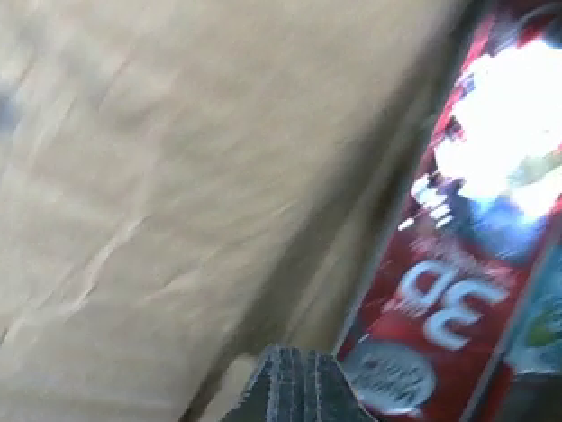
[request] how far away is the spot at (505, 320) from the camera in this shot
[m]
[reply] Approximately 0.249 m
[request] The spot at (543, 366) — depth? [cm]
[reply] Approximately 24.7 cm
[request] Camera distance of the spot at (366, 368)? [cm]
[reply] Approximately 25.7 cm
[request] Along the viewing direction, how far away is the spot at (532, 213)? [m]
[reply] Approximately 0.246 m
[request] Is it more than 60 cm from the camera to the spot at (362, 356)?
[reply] No
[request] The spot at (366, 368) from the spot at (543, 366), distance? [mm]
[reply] Approximately 64 mm
